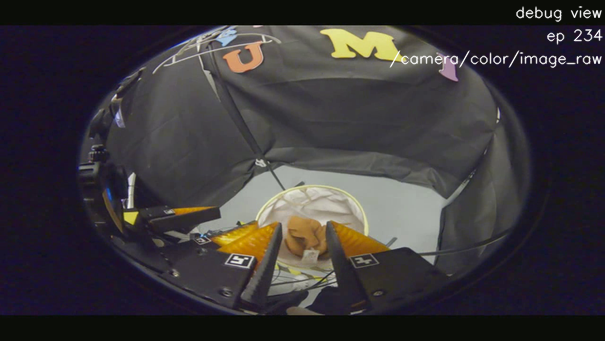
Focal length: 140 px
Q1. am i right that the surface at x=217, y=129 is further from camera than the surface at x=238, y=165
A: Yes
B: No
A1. B

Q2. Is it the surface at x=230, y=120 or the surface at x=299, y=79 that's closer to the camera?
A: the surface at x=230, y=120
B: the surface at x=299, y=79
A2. B

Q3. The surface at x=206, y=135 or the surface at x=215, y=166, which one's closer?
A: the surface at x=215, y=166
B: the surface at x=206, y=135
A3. B

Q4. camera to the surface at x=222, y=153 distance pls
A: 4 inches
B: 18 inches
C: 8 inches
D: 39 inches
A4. D

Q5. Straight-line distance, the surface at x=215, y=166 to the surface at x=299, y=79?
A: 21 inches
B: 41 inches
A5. B

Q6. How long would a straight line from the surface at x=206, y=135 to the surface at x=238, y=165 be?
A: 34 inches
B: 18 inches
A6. B

